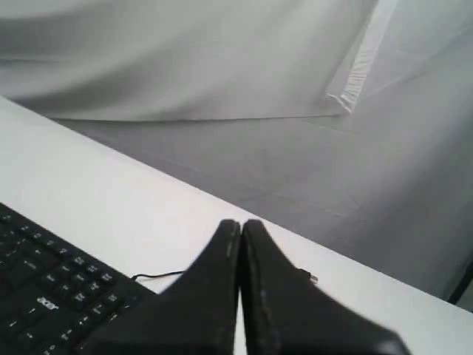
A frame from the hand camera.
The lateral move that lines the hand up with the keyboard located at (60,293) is 17.0 centimeters to the left.
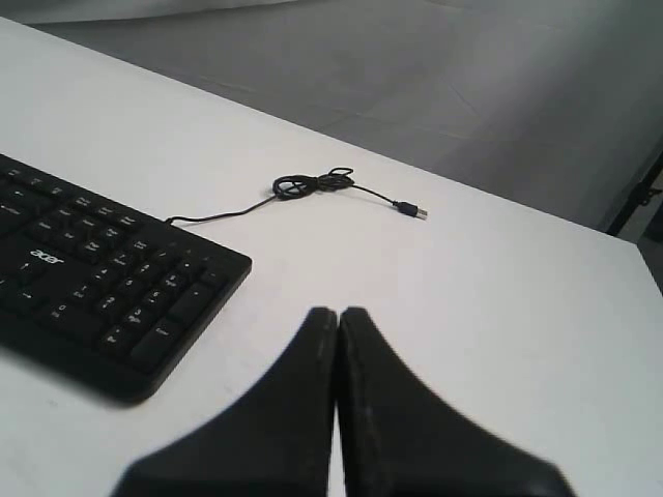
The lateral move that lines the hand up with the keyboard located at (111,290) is 14.0 centimeters to the left.
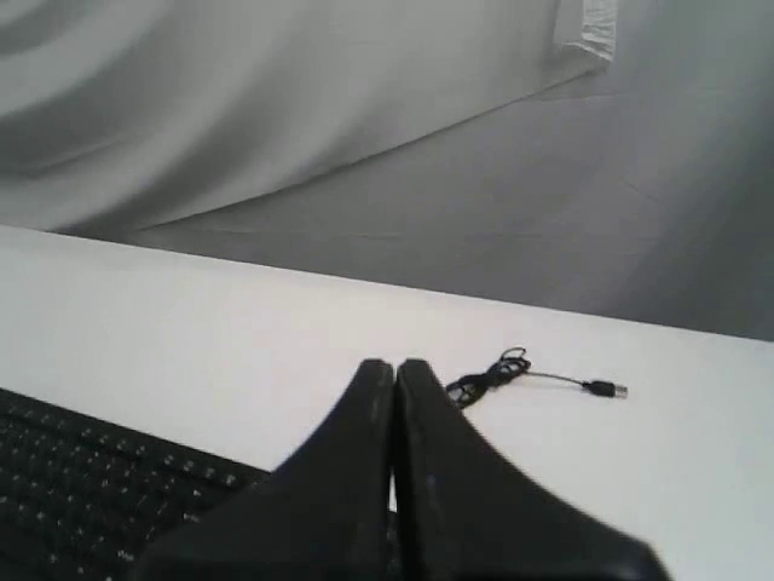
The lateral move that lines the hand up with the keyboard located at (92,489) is 21.4 centimeters to the left.
